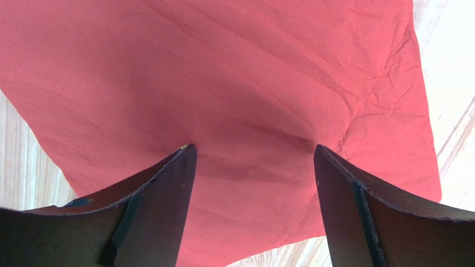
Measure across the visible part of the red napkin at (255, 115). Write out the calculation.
Real size ≈ 22.0 cm
Endpoints: (22, 115), (428, 115)
Apparent size = 428 − 22 = 406 px
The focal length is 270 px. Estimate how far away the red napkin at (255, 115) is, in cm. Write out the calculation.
Distance from the camera = focal length × real size ÷ apparent size = 270 × 22.0 ÷ 406 = 14.6 cm
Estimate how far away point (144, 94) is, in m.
0.138
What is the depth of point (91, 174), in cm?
15.2
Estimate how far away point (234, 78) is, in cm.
13.9
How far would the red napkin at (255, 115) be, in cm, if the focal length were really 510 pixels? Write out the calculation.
Distance from the camera = focal length × real size ÷ apparent size = 510 × 22.0 ÷ 406 = 27.6 cm
